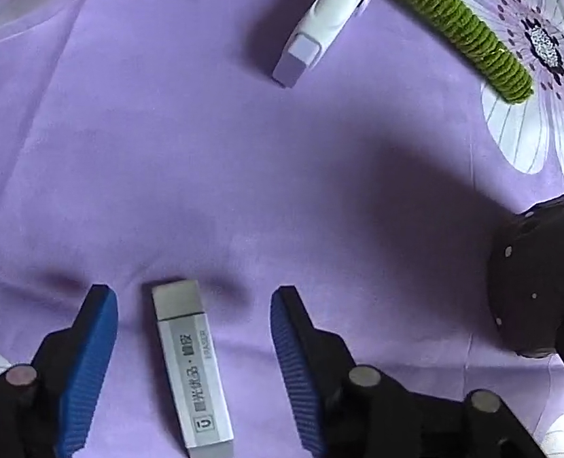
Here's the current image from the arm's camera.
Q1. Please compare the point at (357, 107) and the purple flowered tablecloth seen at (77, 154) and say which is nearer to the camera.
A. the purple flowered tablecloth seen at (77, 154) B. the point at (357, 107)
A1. A

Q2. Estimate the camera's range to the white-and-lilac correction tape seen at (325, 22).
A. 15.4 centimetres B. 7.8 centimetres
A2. A

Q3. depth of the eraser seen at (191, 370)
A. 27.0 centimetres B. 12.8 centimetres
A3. B

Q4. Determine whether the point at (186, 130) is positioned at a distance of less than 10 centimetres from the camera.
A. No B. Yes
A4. A

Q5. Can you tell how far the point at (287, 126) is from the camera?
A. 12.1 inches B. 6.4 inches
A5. B

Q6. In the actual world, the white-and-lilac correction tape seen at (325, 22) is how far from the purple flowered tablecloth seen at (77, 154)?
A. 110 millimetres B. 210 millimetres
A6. A

